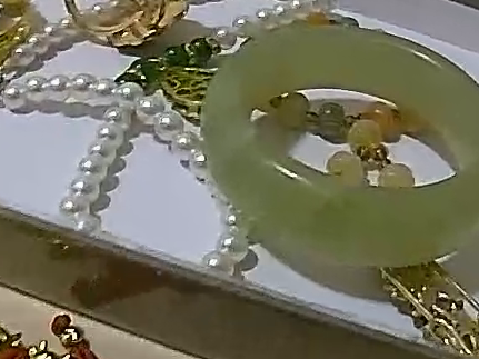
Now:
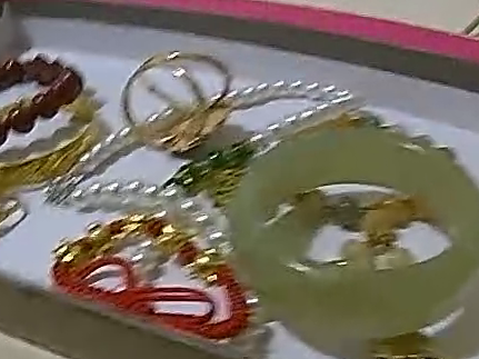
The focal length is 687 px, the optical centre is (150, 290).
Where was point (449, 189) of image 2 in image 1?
[455, 101]
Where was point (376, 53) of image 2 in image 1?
out of view
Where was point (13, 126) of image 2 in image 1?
out of view
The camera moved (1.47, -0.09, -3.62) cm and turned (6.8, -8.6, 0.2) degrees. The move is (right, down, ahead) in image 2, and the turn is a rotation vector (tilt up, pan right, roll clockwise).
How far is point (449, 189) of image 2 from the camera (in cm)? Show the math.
Same point in image 1: (455, 101)
Lens distortion: too large to triangulate
Depth by eye: about 19.2 cm
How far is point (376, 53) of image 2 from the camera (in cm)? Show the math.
Same point in image 1: out of view, so can't triangulate
Depth by eye: about 25.8 cm
